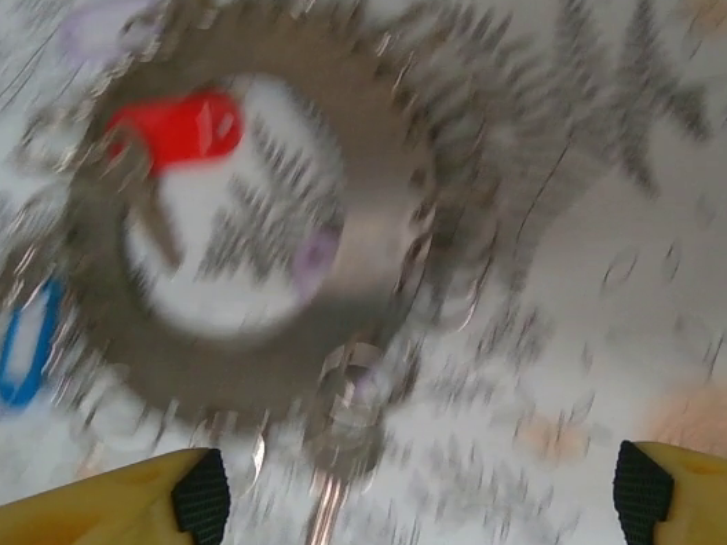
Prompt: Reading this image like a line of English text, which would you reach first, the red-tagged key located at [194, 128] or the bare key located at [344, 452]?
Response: The red-tagged key

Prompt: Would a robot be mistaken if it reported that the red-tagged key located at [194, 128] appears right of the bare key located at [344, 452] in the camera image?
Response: Yes

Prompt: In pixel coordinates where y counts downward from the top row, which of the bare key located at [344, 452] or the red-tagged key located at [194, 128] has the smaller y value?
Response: The red-tagged key

